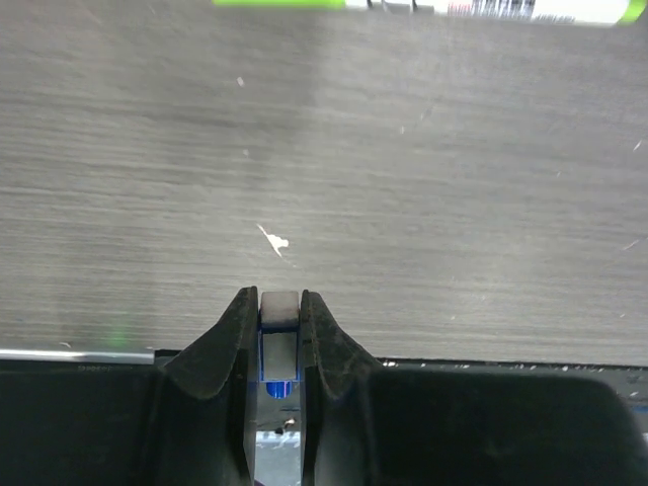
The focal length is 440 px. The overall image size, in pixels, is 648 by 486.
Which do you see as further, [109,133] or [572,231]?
[572,231]

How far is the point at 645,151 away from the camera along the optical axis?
0.206m

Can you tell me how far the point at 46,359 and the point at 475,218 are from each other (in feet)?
0.873

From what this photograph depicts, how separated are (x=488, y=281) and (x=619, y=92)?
11.4 cm

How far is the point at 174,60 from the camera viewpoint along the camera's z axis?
0.491 feet

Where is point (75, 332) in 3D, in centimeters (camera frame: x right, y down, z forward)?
(-14.9, 5.4, 24.8)

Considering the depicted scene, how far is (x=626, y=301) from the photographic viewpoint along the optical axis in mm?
289

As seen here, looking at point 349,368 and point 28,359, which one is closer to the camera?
point 349,368

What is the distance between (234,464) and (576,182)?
207mm

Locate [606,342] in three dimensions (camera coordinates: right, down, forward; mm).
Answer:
(198, 70, 323)

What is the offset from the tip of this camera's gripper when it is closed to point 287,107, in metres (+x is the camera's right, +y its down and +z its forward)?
(0.002, -0.071, 0.020)

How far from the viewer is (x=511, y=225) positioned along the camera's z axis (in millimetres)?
229

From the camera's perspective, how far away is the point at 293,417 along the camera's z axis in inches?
13.54

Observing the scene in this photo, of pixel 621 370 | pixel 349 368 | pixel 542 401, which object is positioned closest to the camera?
pixel 542 401

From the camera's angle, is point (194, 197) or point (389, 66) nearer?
point (389, 66)

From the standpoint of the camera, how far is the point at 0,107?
15.1 cm

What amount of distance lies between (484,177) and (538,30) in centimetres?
6.3

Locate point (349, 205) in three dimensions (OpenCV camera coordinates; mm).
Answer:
(11, -18, 206)

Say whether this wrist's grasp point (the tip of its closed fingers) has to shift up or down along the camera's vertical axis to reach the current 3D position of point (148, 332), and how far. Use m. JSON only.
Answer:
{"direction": "down", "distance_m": 0.036}

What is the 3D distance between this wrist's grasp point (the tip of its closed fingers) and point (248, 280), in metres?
0.089

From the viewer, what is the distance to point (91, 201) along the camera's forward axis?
18.6 centimetres

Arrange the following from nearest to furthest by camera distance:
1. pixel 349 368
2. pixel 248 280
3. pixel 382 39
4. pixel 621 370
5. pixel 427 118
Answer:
pixel 349 368
pixel 382 39
pixel 427 118
pixel 248 280
pixel 621 370

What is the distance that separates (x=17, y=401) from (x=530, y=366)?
356 mm

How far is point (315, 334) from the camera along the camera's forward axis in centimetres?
9.8

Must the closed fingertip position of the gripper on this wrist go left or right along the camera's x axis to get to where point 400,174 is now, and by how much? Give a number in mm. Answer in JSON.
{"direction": "right", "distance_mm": 49}

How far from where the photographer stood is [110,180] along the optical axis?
0.180 m

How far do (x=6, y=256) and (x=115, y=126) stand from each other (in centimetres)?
9.9
